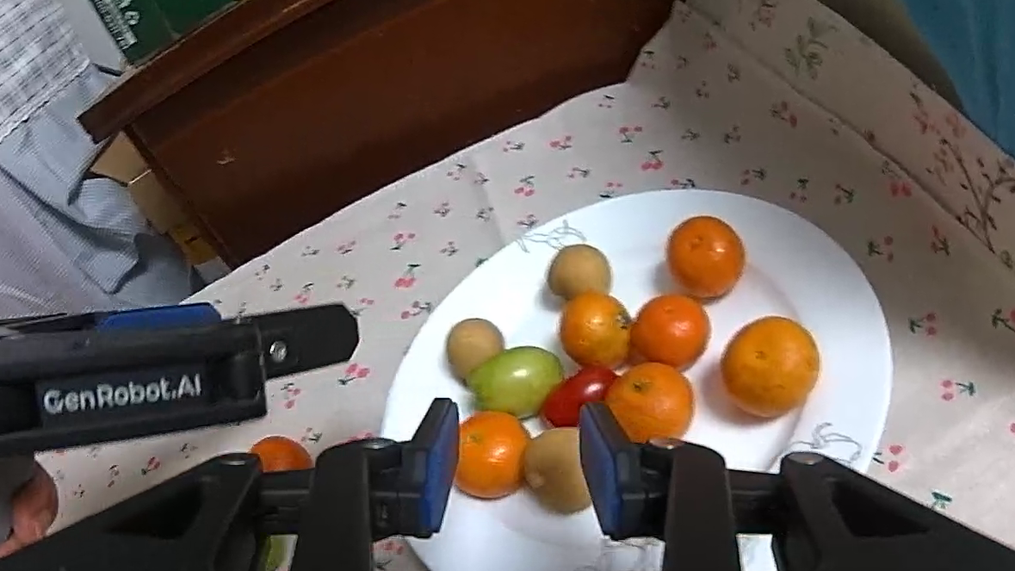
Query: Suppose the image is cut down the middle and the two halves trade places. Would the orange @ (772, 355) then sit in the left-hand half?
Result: Yes.
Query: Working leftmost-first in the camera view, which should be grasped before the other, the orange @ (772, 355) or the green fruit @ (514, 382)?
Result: The green fruit.
